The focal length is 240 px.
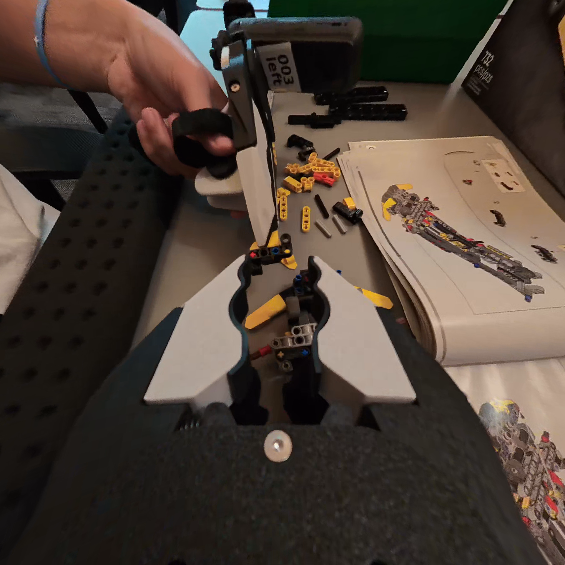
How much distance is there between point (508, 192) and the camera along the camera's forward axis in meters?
0.264

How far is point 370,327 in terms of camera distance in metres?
0.084

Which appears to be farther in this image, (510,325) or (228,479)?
(510,325)

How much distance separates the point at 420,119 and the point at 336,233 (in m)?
0.234

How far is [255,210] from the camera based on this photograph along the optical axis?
0.162m

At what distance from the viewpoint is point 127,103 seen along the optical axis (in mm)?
198

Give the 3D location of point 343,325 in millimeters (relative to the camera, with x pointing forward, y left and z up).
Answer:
(85, -22, -15)

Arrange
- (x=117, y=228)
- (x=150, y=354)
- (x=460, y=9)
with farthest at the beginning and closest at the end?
(x=460, y=9) → (x=117, y=228) → (x=150, y=354)

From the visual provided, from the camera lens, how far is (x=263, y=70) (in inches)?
8.16

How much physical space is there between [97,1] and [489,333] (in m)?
0.369

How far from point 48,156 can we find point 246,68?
1.037 feet

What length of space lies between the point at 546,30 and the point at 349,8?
0.213 m

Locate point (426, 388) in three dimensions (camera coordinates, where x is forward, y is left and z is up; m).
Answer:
(0.064, -0.039, -0.029)

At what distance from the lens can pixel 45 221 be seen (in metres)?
0.258

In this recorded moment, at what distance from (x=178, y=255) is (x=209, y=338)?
17.1 cm

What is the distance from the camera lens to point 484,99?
32.6cm

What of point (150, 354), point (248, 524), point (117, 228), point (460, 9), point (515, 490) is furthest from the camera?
point (460, 9)

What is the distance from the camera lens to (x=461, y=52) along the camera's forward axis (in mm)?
323

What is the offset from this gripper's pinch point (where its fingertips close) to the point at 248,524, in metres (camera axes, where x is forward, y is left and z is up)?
(-0.113, 0.005, -0.056)

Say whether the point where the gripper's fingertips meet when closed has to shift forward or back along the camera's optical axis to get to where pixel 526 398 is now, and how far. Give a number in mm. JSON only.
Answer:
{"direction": "forward", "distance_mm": 20}

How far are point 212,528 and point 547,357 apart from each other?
0.250 metres

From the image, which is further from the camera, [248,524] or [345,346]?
[345,346]

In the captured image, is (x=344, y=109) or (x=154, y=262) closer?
(x=154, y=262)

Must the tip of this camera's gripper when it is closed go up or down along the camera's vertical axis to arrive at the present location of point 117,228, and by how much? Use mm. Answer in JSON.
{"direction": "up", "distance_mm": 33}

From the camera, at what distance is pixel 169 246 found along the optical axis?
231 mm

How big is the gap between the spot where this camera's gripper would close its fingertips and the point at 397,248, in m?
0.122

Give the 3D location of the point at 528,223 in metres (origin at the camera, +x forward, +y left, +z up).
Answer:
(0.240, -0.248, 0.060)
